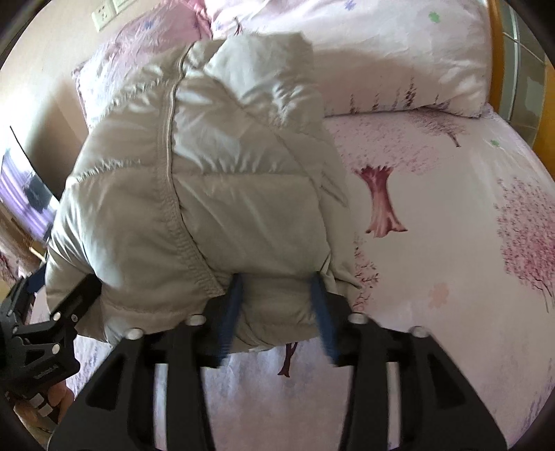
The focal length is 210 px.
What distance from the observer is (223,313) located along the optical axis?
8.3 centimetres

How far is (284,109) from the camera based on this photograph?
0.376 feet

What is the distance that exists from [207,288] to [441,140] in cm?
34.5

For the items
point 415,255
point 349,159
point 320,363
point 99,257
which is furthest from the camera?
point 349,159

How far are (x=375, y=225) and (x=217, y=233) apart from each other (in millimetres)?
140

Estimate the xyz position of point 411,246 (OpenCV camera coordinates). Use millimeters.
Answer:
(116, 15, 158)

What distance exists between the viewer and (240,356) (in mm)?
140

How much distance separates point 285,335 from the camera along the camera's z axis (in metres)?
0.122

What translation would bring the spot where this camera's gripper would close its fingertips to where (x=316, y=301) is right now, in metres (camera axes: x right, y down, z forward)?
(0.018, -0.001, -0.031)

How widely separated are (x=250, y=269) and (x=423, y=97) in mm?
366

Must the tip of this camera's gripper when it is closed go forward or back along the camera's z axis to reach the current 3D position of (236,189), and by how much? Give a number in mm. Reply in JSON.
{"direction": "back", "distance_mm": 21}

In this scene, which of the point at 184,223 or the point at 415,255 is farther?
the point at 415,255

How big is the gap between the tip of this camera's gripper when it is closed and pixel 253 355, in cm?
6.1

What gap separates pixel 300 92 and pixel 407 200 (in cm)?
14.9

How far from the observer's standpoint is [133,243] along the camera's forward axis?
0.103 metres

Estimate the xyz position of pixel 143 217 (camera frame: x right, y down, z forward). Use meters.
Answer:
(-0.076, -0.006, 0.105)

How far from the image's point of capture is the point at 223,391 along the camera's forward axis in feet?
0.404

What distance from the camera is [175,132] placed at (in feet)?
0.383

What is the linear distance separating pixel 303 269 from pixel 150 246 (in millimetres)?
88

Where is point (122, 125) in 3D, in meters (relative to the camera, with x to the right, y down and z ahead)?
(-0.118, -0.079, 0.118)

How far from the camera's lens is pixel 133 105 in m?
0.126

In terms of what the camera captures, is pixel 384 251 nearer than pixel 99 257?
No

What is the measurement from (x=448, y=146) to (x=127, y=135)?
372mm

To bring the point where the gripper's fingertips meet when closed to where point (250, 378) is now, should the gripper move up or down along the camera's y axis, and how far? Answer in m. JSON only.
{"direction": "down", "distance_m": 0.073}

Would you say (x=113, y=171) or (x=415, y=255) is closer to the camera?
(x=113, y=171)

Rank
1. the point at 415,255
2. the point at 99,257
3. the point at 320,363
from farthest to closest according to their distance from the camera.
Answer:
the point at 415,255
the point at 320,363
the point at 99,257

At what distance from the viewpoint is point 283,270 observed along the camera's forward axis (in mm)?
117
